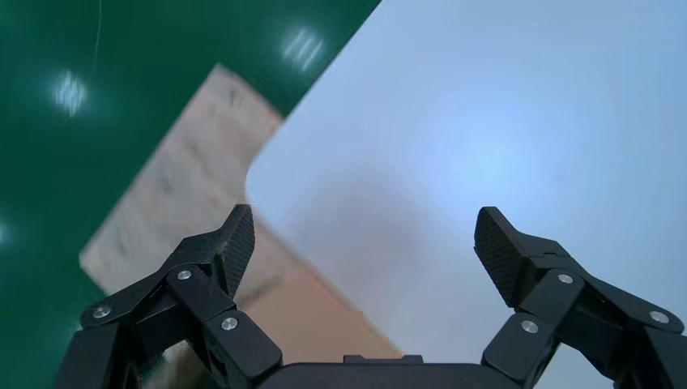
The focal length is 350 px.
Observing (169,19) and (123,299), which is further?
(169,19)

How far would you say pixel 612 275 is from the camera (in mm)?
335

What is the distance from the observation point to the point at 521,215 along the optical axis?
1.106 ft

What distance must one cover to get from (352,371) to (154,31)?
42.0 centimetres

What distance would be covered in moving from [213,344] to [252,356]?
1.4 cm

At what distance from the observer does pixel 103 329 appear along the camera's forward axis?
85mm

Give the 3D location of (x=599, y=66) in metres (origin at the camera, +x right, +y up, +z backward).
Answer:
(0.228, 0.118, -0.311)

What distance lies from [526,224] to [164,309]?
0.330m

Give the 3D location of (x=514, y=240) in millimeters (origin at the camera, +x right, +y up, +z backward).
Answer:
(62, -15, -128)

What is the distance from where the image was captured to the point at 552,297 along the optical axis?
95mm

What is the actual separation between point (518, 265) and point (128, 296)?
12.4cm

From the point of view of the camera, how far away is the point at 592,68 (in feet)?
1.024

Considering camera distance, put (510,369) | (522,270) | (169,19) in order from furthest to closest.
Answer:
(169,19)
(522,270)
(510,369)

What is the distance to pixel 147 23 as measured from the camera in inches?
14.61

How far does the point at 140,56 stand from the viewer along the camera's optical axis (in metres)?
0.377

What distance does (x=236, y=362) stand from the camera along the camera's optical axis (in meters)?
0.074

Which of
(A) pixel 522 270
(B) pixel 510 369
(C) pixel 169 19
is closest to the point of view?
(B) pixel 510 369

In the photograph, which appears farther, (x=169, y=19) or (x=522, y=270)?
(x=169, y=19)

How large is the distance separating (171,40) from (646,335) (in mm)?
433

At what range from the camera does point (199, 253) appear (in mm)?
118

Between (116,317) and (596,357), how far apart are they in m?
0.132

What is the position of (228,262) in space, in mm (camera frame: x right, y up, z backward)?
(-41, -23, -126)
